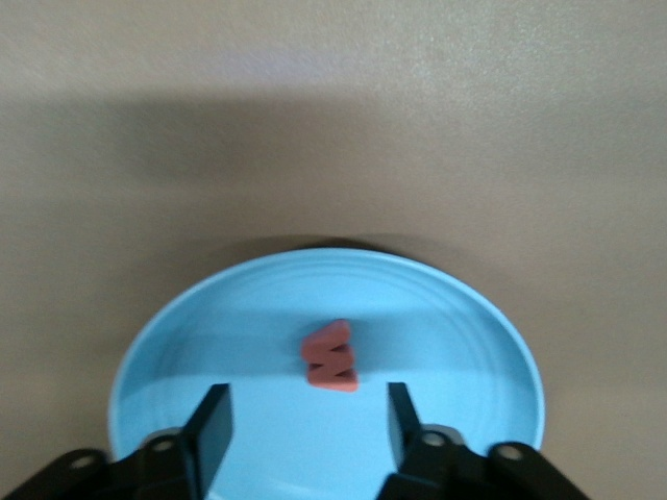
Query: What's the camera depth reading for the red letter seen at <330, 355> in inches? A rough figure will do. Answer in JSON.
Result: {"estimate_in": 7}
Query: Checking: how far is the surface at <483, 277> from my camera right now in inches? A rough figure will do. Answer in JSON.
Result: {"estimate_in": 7}
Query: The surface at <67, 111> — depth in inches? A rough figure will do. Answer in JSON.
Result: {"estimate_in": 6}
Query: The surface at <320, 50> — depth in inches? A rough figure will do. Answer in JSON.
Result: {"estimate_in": 6}
